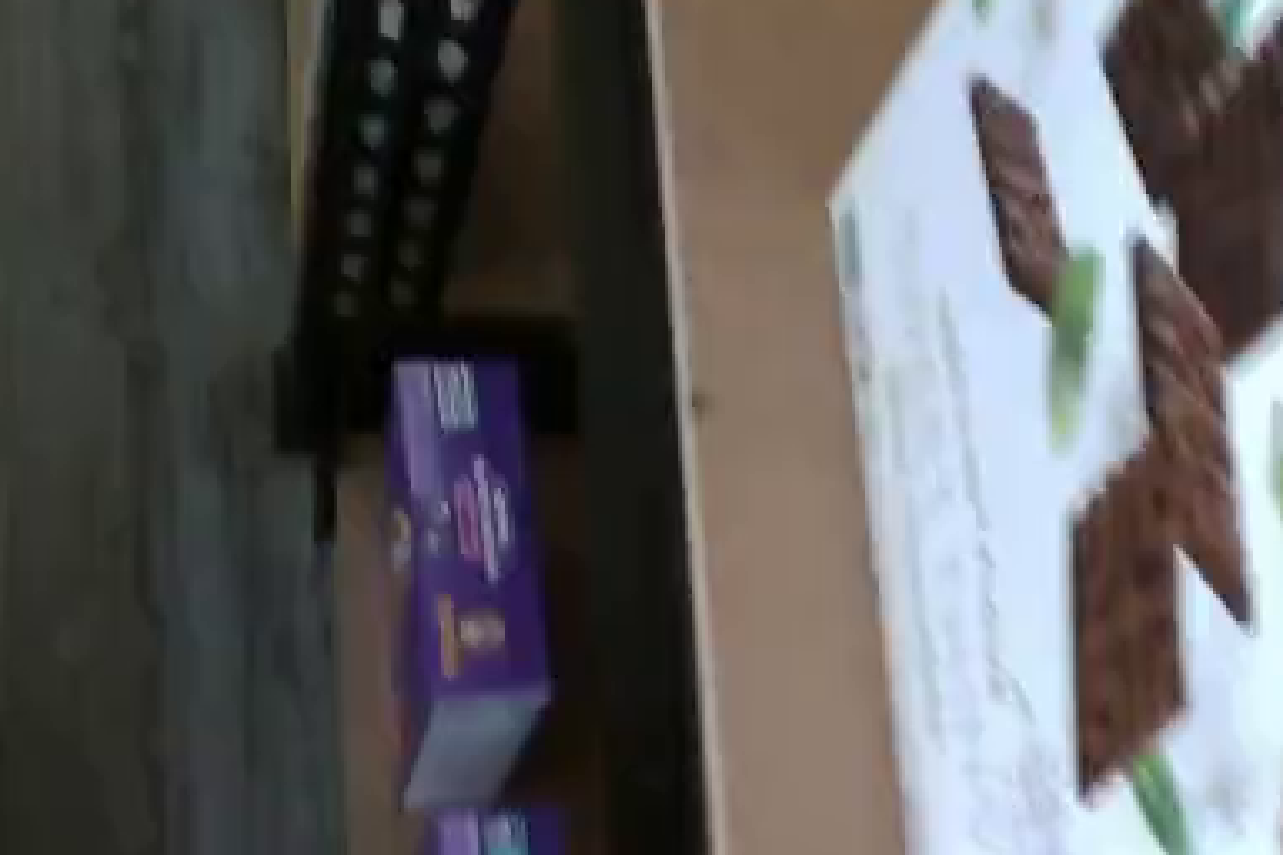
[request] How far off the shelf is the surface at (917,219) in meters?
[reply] About 0.040 m.
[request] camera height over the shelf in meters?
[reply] About 0.290 m.
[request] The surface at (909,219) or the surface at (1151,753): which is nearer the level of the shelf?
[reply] The surface at (909,219).
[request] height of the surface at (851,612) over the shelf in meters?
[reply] About 0.000 m.
